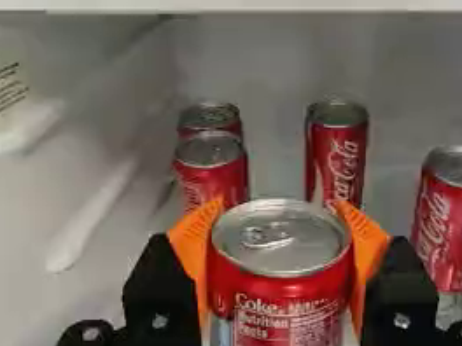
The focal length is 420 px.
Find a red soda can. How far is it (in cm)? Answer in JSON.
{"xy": [461, 196], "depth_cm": 29.4}
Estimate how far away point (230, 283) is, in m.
0.12
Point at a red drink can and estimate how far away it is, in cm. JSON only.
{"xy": [210, 161], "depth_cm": 31.8}
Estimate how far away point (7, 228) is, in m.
0.22
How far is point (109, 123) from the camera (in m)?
0.31
